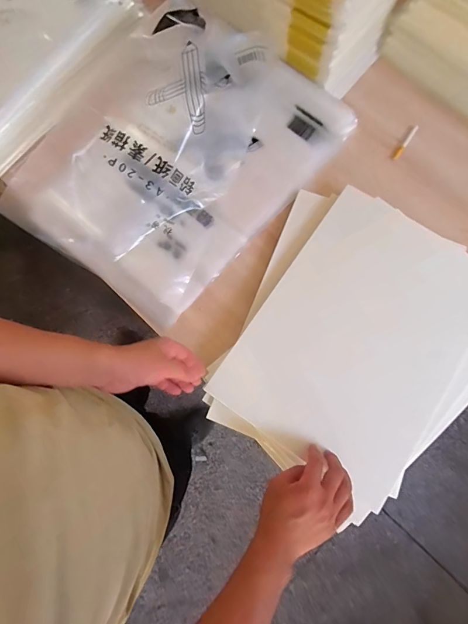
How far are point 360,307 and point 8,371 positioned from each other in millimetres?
479

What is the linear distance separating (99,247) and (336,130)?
45.7 centimetres

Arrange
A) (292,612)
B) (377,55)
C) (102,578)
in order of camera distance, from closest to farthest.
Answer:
(102,578) < (377,55) < (292,612)

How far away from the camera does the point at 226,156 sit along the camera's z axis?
62.7cm

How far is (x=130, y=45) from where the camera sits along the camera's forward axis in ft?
1.903

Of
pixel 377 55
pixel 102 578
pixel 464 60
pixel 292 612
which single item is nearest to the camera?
pixel 102 578

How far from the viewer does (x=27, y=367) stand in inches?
14.87

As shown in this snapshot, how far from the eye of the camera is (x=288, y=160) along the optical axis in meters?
0.648

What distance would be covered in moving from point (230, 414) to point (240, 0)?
0.663 m

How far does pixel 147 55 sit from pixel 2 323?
463mm

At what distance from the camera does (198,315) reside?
0.599 metres

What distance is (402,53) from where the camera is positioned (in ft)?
2.194

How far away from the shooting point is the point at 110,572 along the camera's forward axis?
0.347m

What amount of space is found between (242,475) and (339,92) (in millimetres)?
1150

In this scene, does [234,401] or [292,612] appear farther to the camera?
[292,612]

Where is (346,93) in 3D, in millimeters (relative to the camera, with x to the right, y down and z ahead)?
(212, -412, 684)

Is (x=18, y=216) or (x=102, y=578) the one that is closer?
(x=102, y=578)

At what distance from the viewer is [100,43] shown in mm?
633

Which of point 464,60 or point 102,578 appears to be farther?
point 464,60

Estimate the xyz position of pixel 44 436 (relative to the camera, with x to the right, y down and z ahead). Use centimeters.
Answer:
(-16.6, 10.9, 31.8)

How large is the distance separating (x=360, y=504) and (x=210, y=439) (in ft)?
2.756

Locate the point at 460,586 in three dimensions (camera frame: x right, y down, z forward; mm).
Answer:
(688, 836, 1103)

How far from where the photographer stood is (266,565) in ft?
1.311
